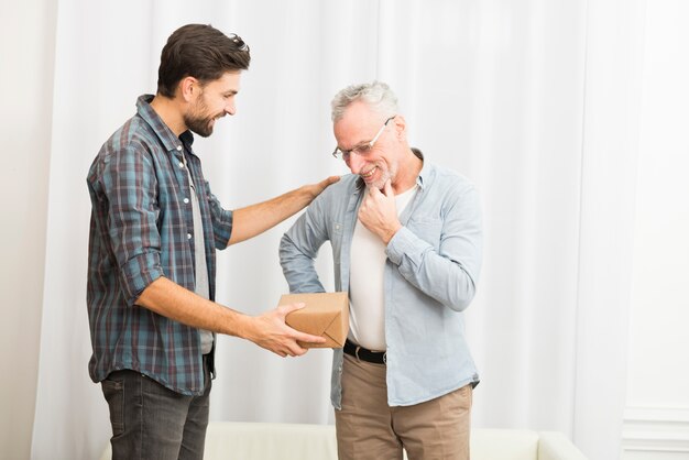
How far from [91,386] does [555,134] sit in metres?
1.89

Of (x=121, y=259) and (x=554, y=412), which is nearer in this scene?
(x=121, y=259)

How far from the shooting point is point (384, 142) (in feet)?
6.00

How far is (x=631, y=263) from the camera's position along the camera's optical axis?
2596 mm

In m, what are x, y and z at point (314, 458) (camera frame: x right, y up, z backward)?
(-0.10, -0.77, -2.50)

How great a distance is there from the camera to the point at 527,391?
106 inches

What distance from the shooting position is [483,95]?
2611mm

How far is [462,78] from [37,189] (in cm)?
157

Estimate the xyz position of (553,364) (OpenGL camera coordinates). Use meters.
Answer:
(0.76, -0.49, -2.68)

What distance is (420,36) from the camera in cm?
261

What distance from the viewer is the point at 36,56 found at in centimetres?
263

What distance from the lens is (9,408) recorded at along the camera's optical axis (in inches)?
104

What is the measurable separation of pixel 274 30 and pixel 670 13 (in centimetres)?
143

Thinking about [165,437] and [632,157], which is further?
[632,157]

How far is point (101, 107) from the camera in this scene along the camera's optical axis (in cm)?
258

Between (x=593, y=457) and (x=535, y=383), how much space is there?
323 mm

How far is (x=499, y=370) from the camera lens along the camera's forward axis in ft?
8.82

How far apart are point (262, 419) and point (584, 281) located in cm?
126

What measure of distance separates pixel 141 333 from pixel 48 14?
150 cm

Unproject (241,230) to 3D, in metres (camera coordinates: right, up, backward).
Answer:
(-0.30, 0.00, -2.17)
